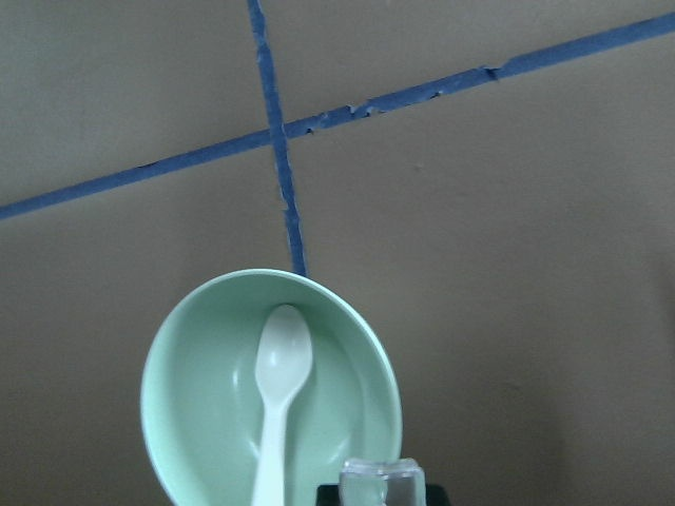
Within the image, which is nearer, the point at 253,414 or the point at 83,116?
the point at 253,414

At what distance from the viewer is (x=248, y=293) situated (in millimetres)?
257

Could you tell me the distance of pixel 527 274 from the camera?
0.255m

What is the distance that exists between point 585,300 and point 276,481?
0.178 meters

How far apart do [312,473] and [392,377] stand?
94 mm

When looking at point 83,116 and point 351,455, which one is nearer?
point 351,455

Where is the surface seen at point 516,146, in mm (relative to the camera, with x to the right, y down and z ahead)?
(94, -56, 260)

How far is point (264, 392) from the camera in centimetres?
26.1

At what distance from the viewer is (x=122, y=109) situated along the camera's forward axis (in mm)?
337

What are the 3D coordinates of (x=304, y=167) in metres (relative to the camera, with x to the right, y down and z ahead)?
(-0.021, -0.051, 0.295)

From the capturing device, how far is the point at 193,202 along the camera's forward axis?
316 millimetres

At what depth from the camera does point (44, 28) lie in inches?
14.29

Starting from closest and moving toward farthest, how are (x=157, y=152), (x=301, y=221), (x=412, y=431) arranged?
(x=412, y=431), (x=301, y=221), (x=157, y=152)

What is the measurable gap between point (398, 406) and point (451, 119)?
15.6 centimetres

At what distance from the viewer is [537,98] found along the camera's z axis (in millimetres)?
258

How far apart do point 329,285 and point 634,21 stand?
0.211 meters

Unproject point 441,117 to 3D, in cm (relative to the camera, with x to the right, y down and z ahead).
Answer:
(5.7, -7.5, 27.2)

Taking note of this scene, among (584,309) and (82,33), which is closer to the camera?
(584,309)

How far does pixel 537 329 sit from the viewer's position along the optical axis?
252 mm

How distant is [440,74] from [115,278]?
0.810ft

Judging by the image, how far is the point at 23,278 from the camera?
0.356 meters

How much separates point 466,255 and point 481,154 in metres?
0.056

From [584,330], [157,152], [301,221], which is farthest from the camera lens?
[157,152]
